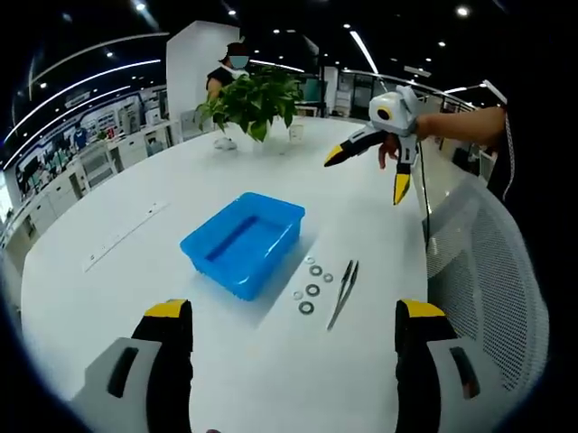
**Question:** I need the depth offset of the surface at x=370, y=76 relative to the container at pixel x=242, y=240, please. Answer in meters.
**Answer:** 3.855m

**Question:** Tell me the distance from the viewpoint to the surface at x=433, y=271. Answer in meters.
**Answer:** 0.324m

**Question:** What's the depth to the surface at x=255, y=209 (meters)?
**Answer:** 0.354m

**Question:** the depth at the surface at x=228, y=207 (meters)?
**Answer:** 0.305m

**Question:** Report the depth value at the surface at x=252, y=302. Answer in meters.
**Answer:** 0.226m

**Question:** Say the depth of the surface at x=317, y=186. Answer in meters.
**Answer:** 0.480m

